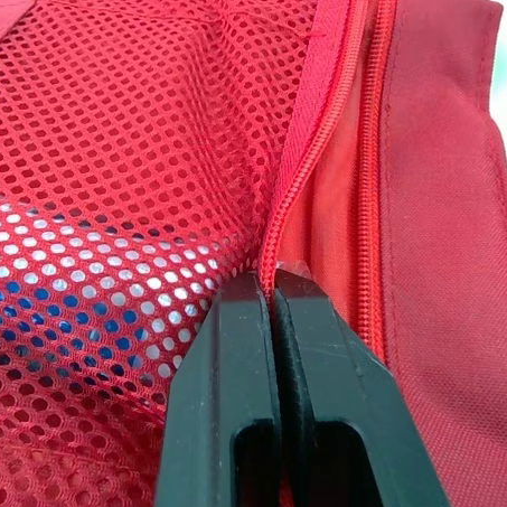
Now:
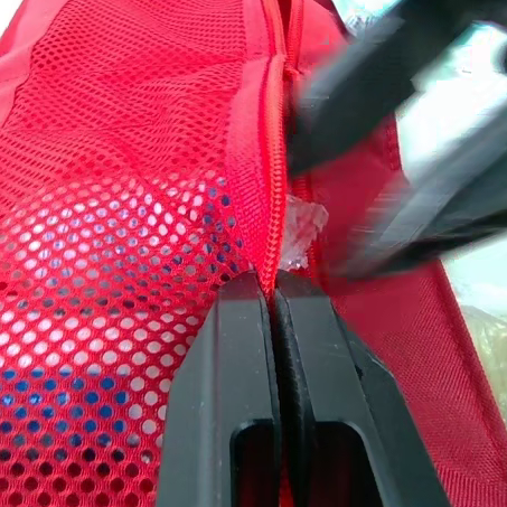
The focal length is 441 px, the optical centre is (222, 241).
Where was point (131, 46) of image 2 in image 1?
out of view
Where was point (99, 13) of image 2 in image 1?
out of view
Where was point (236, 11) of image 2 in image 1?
out of view
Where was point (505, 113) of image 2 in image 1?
out of view
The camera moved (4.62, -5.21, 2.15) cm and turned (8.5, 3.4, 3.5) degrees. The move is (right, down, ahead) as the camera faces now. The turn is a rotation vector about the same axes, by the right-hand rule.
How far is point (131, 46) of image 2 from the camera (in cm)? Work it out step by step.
Match in image 1: out of view, so can't triangulate
Depth by eye ≈ 17.5 cm
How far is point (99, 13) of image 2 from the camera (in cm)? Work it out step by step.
Match in image 1: out of view, so can't triangulate
Depth by eye ≈ 19.0 cm
